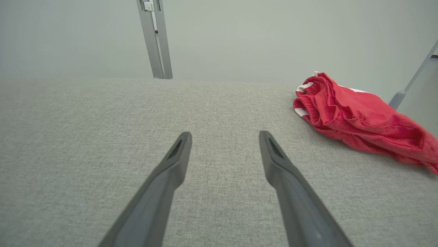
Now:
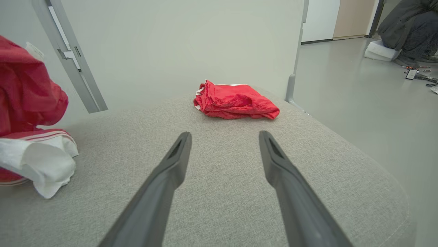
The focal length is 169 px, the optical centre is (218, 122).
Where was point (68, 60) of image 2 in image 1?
[146, 13]
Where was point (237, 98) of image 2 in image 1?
[390, 123]
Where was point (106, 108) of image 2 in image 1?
[171, 76]
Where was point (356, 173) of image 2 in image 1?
out of view
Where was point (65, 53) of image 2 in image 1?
[146, 3]
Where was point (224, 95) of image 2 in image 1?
[369, 110]
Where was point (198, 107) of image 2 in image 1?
[300, 113]
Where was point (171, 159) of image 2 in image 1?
on the gripper
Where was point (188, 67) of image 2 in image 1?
[272, 49]
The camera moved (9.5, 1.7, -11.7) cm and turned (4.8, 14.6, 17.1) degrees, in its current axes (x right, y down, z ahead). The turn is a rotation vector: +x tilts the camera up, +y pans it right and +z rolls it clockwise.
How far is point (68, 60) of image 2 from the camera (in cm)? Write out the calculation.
Same point in image 1: (146, 13)
Lens distortion: too large to triangulate
Depth by eye ≈ 59.0 cm
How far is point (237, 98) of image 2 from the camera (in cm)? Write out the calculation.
Same point in image 1: (390, 123)
Lens distortion: too large to triangulate
Depth by eye ≈ 33.1 cm
